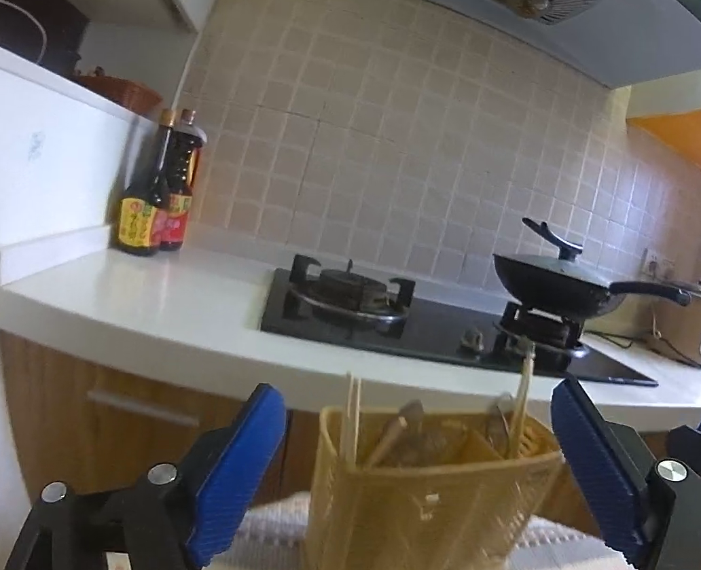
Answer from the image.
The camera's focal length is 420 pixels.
Question: Depth of the yellow plastic utensil basket near 425,501 from the viewer?
Answer: Depth: 0.246 m.

Question: Depth of the white desk near 182,291 from the viewer?
Answer: Depth: 0.583 m.

Question: Depth of the lid near 563,264 from the viewer?
Answer: Depth: 0.768 m.

Question: Depth of pixel 75,204 from the viewer?
Answer: Depth: 0.563 m.

